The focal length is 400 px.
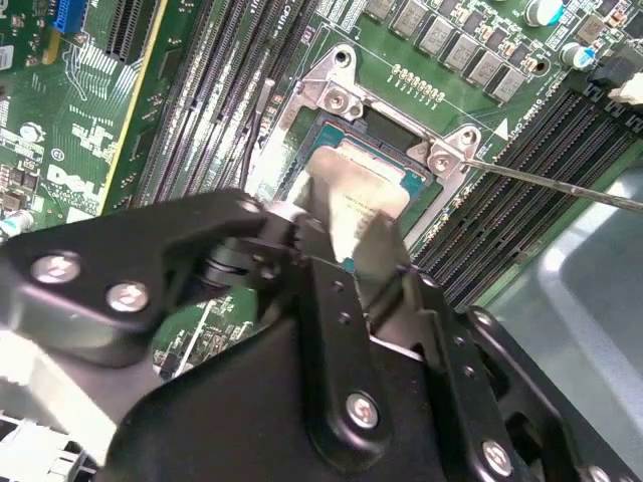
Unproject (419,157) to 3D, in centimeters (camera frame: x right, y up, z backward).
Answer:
(3.8, 3.1, -15.4)

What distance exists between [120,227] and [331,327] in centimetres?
4.6

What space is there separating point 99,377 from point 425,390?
0.203 ft

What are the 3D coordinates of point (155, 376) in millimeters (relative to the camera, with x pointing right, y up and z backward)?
(-27, -23, -65)

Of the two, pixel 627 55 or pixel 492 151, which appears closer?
pixel 627 55

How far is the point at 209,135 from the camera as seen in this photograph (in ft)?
0.503

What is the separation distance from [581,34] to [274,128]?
0.110 metres

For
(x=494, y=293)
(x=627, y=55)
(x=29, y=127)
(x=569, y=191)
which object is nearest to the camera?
(x=569, y=191)

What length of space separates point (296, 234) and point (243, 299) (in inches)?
3.85

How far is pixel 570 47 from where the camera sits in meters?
0.135

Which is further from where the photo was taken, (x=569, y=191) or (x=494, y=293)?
(x=494, y=293)

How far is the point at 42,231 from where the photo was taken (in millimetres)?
69

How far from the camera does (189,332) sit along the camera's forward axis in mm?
211

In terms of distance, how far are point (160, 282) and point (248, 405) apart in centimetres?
2.7

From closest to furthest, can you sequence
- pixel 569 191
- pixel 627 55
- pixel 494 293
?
1. pixel 569 191
2. pixel 627 55
3. pixel 494 293

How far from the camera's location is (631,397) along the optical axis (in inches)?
4.84

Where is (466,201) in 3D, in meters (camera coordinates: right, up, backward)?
(0.061, 0.015, -0.166)

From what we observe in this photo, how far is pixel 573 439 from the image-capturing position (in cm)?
8.5

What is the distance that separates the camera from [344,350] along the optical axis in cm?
7.3

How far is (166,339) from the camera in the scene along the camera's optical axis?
21.5 centimetres

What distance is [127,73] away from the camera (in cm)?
14.4

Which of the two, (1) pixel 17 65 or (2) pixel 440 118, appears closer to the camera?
(1) pixel 17 65

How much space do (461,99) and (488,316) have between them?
0.259 ft
